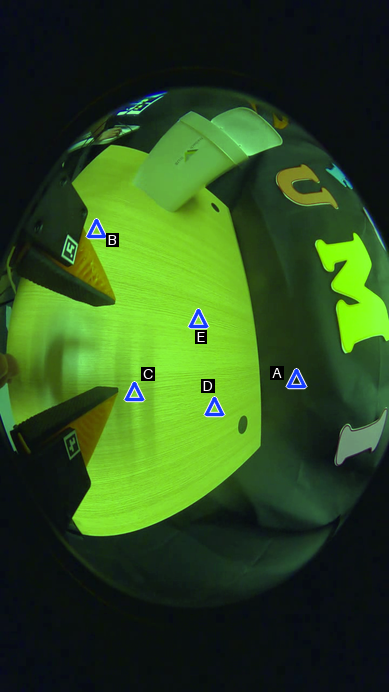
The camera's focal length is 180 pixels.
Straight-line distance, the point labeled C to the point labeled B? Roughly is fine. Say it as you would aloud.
Three hundred eighteen millimetres
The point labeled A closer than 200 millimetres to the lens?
No
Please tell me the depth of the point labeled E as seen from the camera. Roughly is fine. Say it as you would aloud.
Three hundred eighty-three millimetres
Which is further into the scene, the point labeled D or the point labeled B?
The point labeled D
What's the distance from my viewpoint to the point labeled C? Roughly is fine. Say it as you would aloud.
Two hundred fifty-seven millimetres
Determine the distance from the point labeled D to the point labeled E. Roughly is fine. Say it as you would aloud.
Two hundred three millimetres
